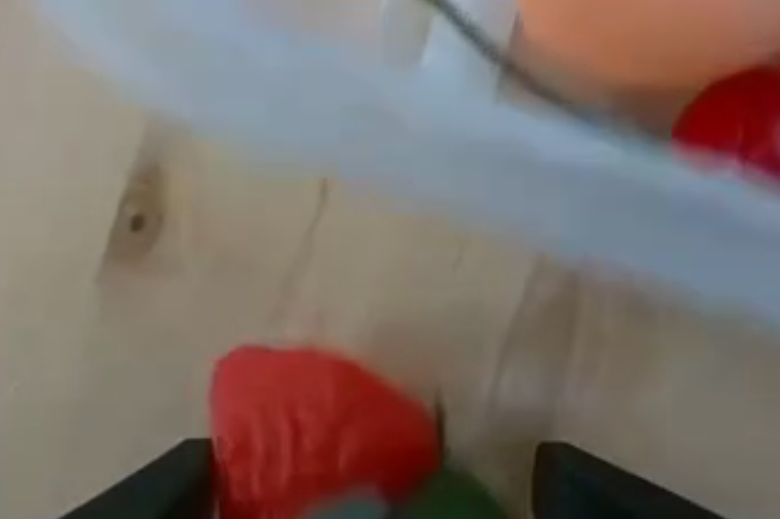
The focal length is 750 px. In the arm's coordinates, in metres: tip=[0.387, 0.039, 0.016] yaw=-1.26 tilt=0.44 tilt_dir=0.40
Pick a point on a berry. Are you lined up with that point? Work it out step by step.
Berry: pixel (317, 455)
Where the gripper would land: (378, 471)
Error right in the image ≈ -0.009 m
Error up in the image ≈ 0.003 m
Image right, in the arm's axes = (cos(yaw), sin(yaw)) = (cos(-1.26), sin(-1.26)) = (0.306, -0.952)
Image up, in the arm's axes = (-sin(yaw), cos(yaw)) = (0.952, 0.306)
Move = error right × image right + error up × image up = -0.009 × (0.306, -0.952) + 0.003 × (0.952, 0.306) = (0.000, 0.009) m
Goal = tip + move = (0.387, 0.039) + (0.000, 0.009) = (0.387, 0.048) m
Distance to move = √(0.000² + 0.009²) = 0.009 m
Lined up (within 0.02 m)? 0.009 < 0.02, so yes
